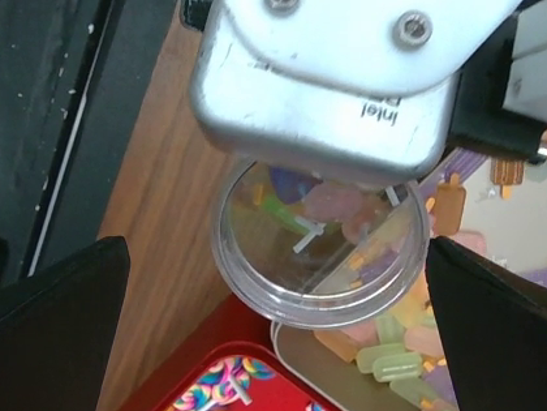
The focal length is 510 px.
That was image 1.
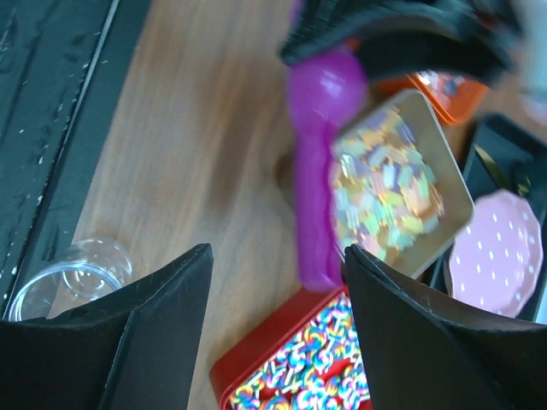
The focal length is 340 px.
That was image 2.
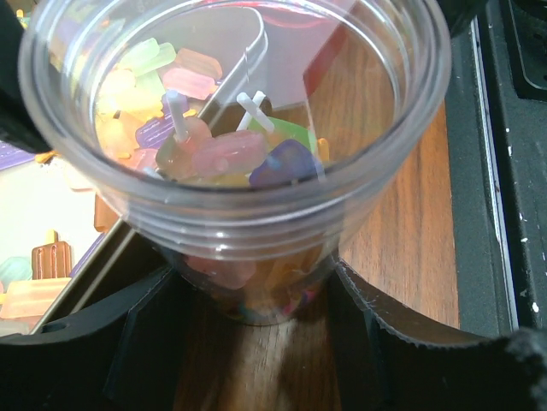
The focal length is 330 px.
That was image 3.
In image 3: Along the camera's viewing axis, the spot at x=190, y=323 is 14.6 centimetres out.
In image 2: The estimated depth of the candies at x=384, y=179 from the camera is 41.8 centimetres.
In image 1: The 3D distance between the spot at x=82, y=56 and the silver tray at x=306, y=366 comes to 19.1 centimetres.
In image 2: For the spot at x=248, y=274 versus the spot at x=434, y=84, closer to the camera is the spot at x=248, y=274.
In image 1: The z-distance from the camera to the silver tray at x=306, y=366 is 25.5 centimetres.
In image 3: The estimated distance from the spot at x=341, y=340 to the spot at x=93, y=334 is 7.3 centimetres.
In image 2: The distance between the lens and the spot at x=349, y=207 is 40.0 centimetres.
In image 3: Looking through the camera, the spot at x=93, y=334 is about 6.5 centimetres away.
